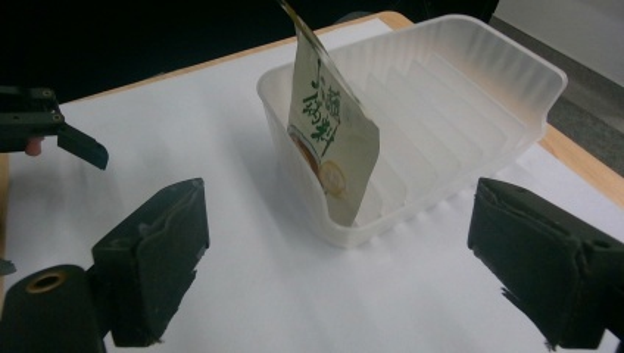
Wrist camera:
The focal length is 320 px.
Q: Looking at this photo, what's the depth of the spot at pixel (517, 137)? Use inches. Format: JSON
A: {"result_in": 10.5}
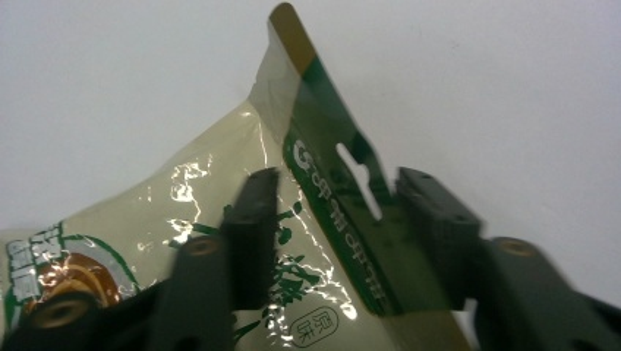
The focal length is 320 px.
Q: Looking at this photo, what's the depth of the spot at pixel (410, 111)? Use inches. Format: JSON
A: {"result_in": 5.4}
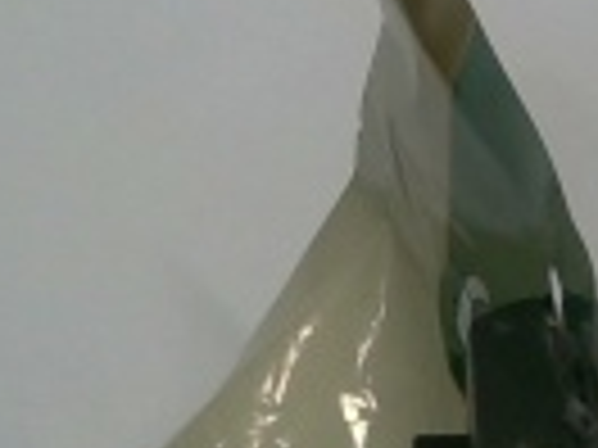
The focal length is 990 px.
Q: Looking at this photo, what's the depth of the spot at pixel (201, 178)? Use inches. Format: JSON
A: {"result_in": 10.2}
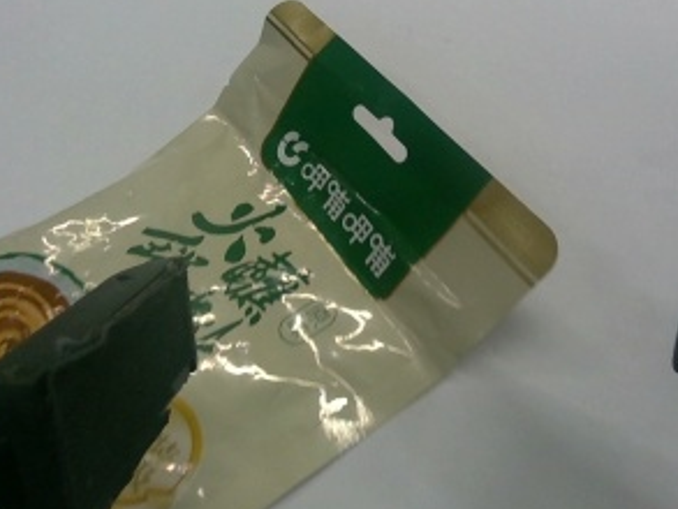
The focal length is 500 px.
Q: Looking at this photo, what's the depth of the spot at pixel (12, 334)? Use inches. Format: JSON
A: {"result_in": 5.5}
